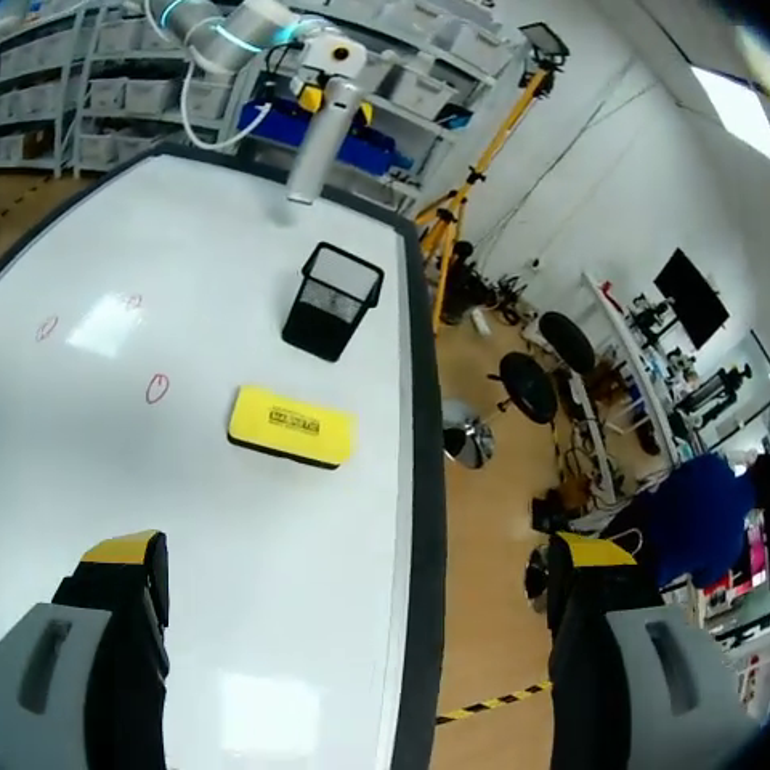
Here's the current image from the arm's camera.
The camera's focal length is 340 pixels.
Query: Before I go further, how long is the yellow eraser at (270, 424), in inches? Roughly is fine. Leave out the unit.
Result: 4
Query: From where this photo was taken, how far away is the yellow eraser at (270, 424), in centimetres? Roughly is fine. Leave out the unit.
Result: 28
